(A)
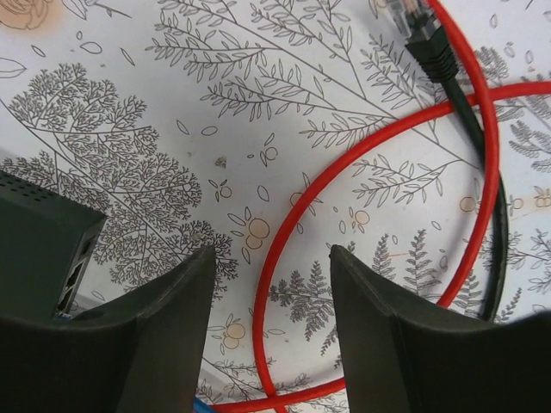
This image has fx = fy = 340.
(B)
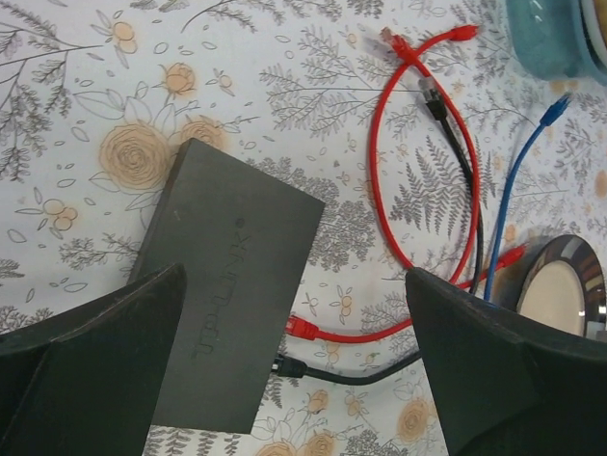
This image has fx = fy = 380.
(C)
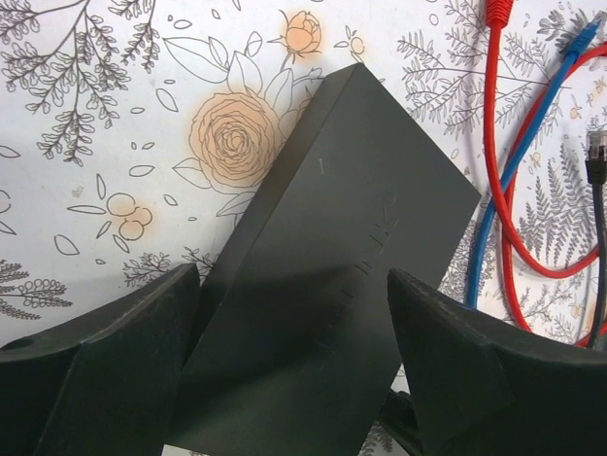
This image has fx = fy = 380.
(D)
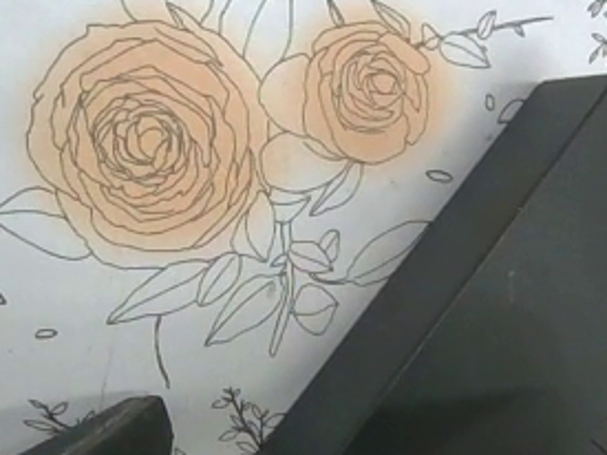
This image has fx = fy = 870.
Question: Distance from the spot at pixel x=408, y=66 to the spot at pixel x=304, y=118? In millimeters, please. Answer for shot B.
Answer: 124

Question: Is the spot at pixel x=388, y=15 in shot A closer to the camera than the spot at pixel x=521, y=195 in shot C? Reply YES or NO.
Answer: YES.

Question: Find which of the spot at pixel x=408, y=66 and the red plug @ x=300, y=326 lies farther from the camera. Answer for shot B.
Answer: spot at pixel x=408, y=66

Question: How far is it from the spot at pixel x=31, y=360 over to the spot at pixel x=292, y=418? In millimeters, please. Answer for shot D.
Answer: 46

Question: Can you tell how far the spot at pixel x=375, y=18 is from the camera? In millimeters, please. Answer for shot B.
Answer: 312

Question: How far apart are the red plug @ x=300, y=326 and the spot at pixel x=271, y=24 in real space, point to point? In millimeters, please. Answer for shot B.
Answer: 213

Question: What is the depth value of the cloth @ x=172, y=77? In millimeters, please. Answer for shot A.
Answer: 149

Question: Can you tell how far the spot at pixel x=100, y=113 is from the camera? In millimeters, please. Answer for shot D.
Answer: 149

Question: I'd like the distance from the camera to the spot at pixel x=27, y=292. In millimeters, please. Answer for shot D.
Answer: 146

